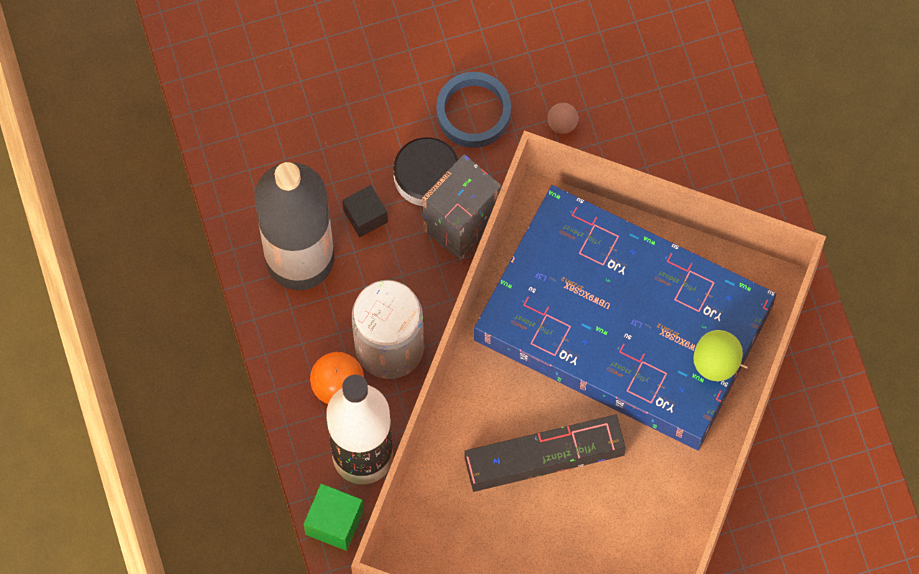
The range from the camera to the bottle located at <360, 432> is 420 cm.
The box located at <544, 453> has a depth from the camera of 436 cm.
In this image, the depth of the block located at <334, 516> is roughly 433 cm.
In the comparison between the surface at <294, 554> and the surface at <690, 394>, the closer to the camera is the surface at <690, 394>.
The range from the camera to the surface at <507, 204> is 445 cm.
